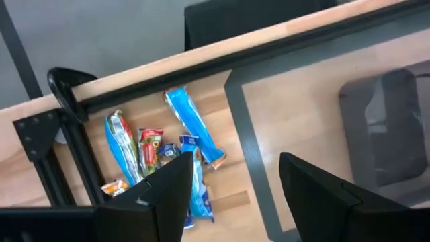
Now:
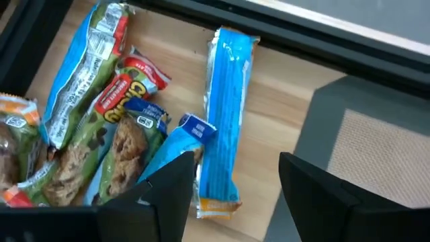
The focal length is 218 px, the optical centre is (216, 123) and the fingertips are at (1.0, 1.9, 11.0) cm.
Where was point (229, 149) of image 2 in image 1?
[207, 138]
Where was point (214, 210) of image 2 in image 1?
[219, 163]
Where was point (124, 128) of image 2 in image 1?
[163, 161]
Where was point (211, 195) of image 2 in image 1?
[214, 159]
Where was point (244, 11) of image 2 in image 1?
[169, 78]
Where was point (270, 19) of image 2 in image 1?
[183, 74]
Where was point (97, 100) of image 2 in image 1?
[144, 160]
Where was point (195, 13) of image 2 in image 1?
[148, 92]
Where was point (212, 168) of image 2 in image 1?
[207, 150]
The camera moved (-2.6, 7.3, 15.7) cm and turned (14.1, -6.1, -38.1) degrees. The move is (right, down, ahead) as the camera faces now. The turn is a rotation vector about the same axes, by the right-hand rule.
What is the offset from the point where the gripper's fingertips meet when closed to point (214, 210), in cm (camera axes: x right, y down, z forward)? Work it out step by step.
Match in image 1: (219, 163)
Lens distortion: small, but the point shifts too little to triangulate reliably
Estimated depth ≈ 13.8 cm
Right of the camera = (x - centre x) · depth / focal length = (214 - 216) · 13.8 / 218 = -0.1 cm
Down from the camera = (y - centre y) · depth / focal length = (210 - 123) · 13.8 / 218 = 5.5 cm
From the fingertips = (right, down, depth) - fingertips = (-0.1, 5.5, 13.8) - (1.0, 1.9, 11.0) = (-1.1, 3.6, 2.8) cm
Would closing now pinch that exact spot? no
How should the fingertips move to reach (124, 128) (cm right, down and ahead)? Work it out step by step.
Match in image 1: (163, 161)
Lens distortion: small
With the camera's turn undone = (163, 161) rotated by (-14.1, 6.1, 38.1) degrees = (153, 178)
Disparity in y = 178 - 128 = 50 px
Pixels from centre = 178 - 123 = 55 px
Depth = (focal length · move down - pixels from centre · move ahead) / disparity = (218 · 7.3 - 55 · 15.7) / 50 = (1591.4 - 863.5) / 50 = 727.9 / 50 = 14.6 cm
Right of the camera = (x - centre x) · depth / focal length = (124 - 216) · 14.6 / 218 = -6.2 cm
Down from the camera = (y - centre y) · depth / focal length = (128 - 123) · 14.6 / 218 = 0.3 cm
From the fingertips = (right, down, depth) - fingertips = (-6.2, 0.3, 14.6) - (1.0, 1.9, 11.0) = (-7.2, -1.6, 3.6) cm
Would closing now pinch that exact spot? no
